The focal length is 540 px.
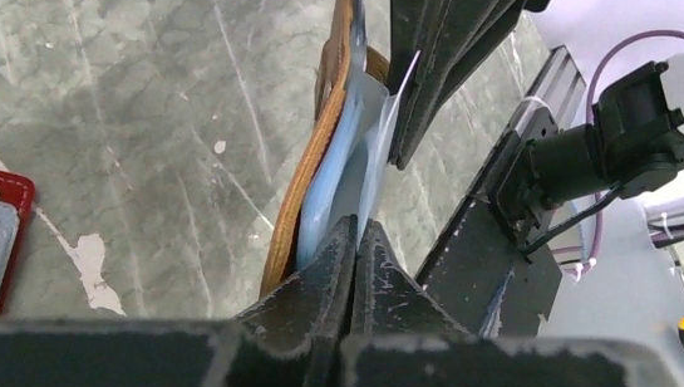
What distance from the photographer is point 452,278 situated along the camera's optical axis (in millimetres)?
370

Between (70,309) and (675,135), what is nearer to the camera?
(70,309)

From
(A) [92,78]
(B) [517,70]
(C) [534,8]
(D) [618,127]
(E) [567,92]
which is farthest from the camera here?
(E) [567,92]

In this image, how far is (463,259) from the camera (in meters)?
0.384

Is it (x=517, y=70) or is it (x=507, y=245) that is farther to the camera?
(x=517, y=70)

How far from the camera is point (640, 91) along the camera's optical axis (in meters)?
0.400

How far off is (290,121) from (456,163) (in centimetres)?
16.3

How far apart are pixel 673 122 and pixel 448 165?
16.7 centimetres

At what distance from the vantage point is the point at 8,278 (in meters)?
0.190

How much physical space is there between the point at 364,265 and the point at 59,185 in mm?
152

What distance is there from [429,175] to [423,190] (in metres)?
0.016

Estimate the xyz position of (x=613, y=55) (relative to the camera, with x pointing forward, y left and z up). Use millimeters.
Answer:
(674, -356, 180)

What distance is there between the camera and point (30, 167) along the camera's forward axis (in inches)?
8.11

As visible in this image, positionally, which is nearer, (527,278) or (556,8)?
(527,278)

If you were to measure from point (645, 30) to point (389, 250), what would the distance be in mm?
680

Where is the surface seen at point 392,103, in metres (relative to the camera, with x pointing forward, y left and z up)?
(0.157, -0.015, 0.026)

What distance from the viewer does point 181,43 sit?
0.877 ft

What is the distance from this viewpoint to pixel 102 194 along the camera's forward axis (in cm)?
22.2

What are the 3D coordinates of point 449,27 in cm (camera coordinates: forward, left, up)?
(15.8, -3.3, 5.0)

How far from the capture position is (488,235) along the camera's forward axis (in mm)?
417

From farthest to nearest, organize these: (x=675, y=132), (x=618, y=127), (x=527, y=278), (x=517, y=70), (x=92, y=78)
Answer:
(x=517, y=70) > (x=527, y=278) > (x=618, y=127) > (x=675, y=132) > (x=92, y=78)

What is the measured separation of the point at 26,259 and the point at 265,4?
0.624 feet

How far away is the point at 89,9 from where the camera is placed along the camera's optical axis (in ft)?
0.784
